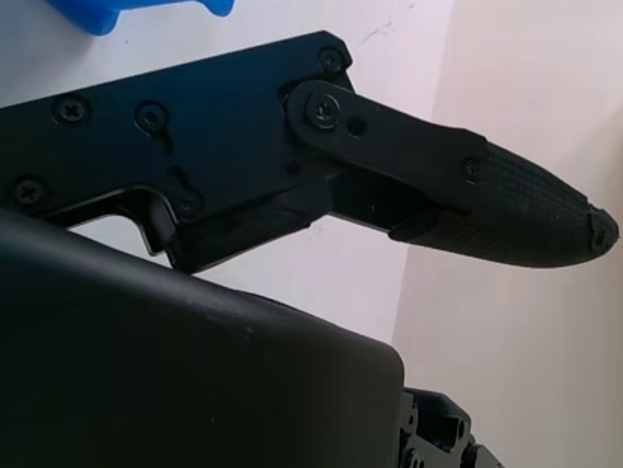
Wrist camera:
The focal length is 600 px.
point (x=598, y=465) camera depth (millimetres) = 480
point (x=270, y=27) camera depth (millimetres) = 394
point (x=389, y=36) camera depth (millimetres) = 581
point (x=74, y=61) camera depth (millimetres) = 263
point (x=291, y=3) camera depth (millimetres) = 416
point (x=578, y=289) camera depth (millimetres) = 548
